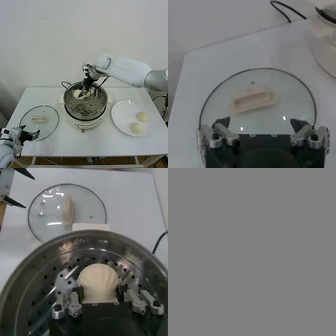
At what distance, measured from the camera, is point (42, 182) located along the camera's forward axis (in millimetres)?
622

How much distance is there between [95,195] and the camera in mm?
576

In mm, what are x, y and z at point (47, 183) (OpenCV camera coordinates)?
(-147, -274, 620)

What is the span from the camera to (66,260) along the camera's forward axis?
31.5 centimetres

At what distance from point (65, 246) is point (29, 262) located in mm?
74

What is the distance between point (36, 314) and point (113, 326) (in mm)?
201

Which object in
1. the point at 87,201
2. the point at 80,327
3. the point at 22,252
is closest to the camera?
the point at 80,327

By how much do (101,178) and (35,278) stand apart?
0.512 meters

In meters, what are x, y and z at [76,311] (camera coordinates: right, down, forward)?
(-0.007, 0.056, 0.144)

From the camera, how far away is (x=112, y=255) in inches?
12.20

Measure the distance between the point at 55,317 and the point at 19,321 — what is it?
0.170 metres

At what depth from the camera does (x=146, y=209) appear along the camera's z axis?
0.550m

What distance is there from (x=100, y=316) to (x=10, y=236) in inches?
18.81

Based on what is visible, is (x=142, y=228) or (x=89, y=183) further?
(x=89, y=183)

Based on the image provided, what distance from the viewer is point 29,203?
57.8 cm

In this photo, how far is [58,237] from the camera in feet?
0.932

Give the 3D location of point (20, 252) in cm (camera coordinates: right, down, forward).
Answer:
(-20.3, 0.2, 49.9)

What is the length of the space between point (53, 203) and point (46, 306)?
0.401 metres

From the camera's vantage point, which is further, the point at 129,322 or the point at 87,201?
the point at 87,201

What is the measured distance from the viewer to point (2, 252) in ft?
1.641

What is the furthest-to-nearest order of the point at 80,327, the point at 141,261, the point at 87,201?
the point at 87,201 → the point at 141,261 → the point at 80,327

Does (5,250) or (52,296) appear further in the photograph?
(5,250)

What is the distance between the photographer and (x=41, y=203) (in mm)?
575
